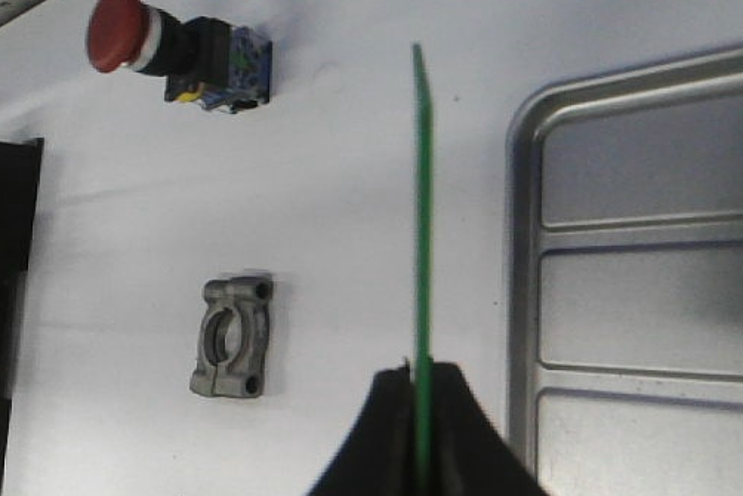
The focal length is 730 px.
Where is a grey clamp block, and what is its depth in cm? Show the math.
Pixel: (234, 332)
Opposite edges: (225, 395), (240, 278)
Apparent size = √((240 - 225)² + (395 - 278)²) = 118 px
True size ≈ 5.1 cm
Depth = focal length · true size / apparent size = 730 · 5.1 / 118 = 31.6 cm
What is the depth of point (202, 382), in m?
0.328
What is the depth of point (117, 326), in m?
0.407
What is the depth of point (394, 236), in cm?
28.3
